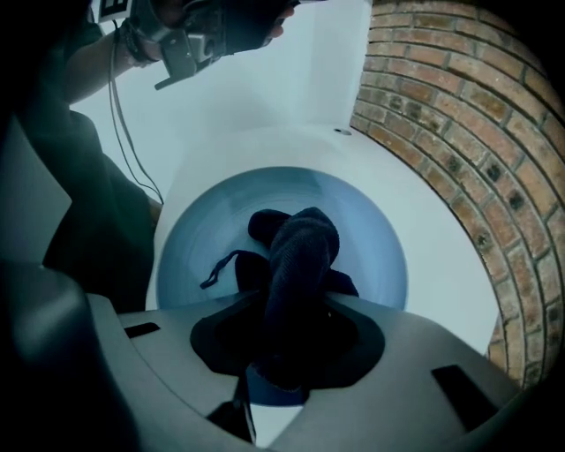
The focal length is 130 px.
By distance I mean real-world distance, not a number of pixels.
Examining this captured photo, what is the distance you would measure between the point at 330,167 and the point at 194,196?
27.0 centimetres

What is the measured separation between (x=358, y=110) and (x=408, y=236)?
0.544 meters

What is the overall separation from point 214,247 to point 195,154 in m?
0.328

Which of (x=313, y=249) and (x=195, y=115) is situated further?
(x=195, y=115)

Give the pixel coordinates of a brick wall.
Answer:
(442, 131)

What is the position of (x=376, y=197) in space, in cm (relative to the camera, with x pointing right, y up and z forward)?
(16.4, 4.9, 21.7)

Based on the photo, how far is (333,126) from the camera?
1.492 ft

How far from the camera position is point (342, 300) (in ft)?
0.244

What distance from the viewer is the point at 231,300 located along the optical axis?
73 mm

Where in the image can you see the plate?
(376, 239)

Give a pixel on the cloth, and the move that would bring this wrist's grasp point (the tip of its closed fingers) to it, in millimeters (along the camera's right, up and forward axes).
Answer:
(299, 251), offset (15, 35, -18)

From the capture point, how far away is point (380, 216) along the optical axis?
160mm

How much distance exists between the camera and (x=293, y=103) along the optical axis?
0.387 metres

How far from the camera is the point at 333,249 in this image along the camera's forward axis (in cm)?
10.3

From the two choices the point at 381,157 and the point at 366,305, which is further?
the point at 381,157

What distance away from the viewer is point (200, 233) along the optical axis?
0.151 metres

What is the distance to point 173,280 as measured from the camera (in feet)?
0.363

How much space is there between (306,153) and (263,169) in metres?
0.155

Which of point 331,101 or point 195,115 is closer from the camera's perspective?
point 195,115

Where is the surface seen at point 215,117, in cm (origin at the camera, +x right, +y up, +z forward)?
(-24.8, 36.8, 35.9)
